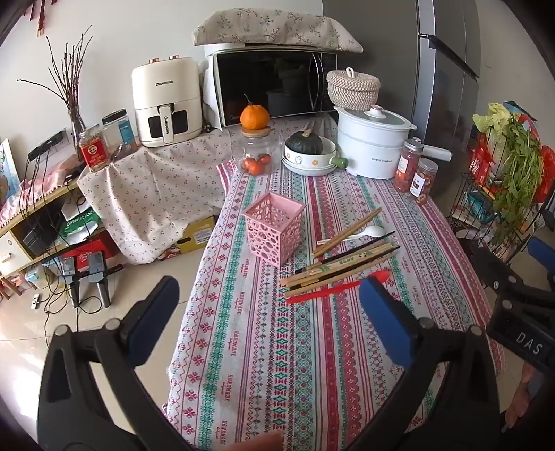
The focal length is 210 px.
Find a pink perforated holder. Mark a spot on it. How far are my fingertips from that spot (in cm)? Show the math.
Where the fingertips would meet: pixel (267, 273), depth ≈ 13.1 cm
Pink perforated holder: pixel (270, 240), depth ≈ 33.4 cm
Forward = object depth - fingertip depth = 33.4 - 13.1 = 20.3 cm
Right of the fingertips ≈ 0.4 cm
Down from the fingertips ≈ 0.0 cm
Distance = √(forward² + right² + down²) = √(20.3² + 0.4² + 0.0²) = 20.3 cm
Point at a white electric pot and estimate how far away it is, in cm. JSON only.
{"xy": [370, 138], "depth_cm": 47.8}
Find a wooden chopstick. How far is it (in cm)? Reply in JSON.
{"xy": [336, 240], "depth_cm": 39.8}
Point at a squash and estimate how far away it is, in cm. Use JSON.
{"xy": [307, 143], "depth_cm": 54.1}
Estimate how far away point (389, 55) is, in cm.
52.8
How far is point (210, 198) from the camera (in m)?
0.783
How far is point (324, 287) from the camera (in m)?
0.333
